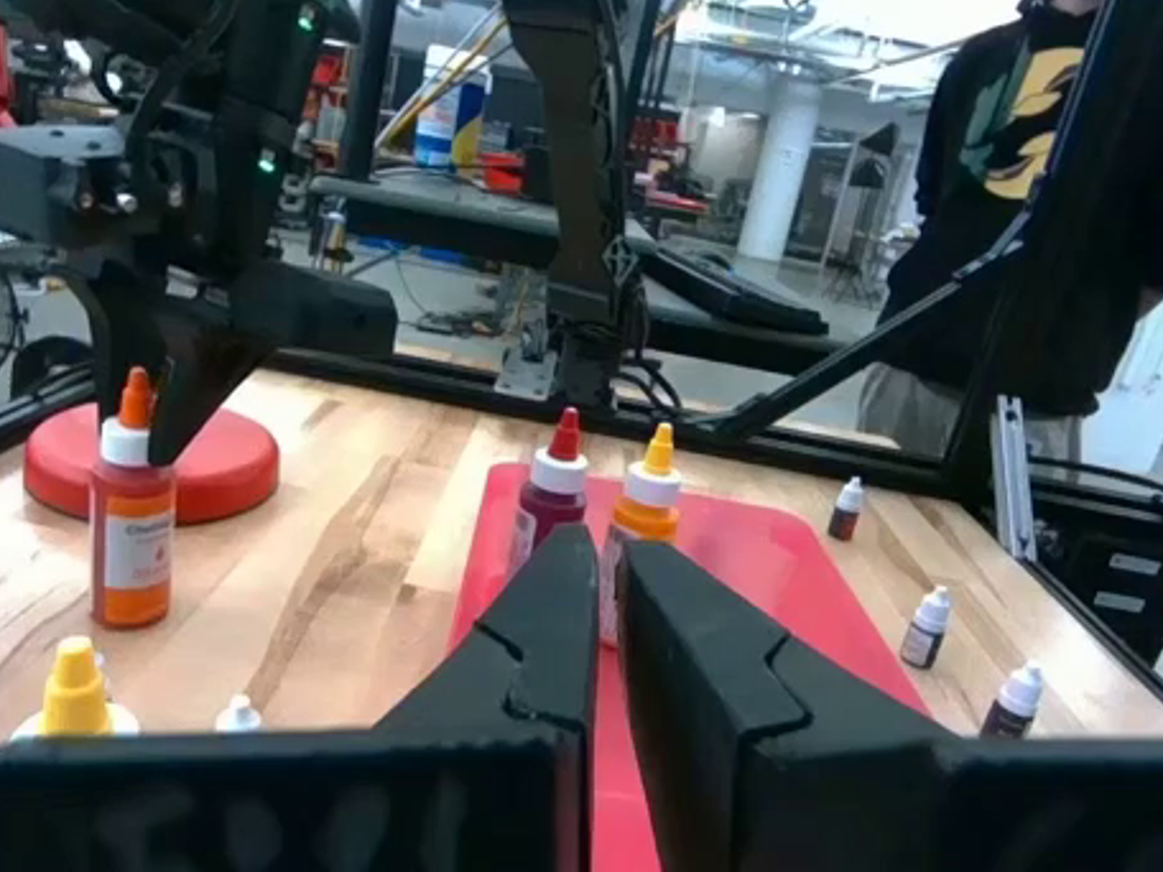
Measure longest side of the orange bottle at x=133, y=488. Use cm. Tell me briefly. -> Maybe 11.8 cm.
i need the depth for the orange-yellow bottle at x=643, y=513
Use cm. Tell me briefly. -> 42.4 cm.
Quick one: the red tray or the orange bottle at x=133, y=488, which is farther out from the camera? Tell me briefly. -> It's the red tray.
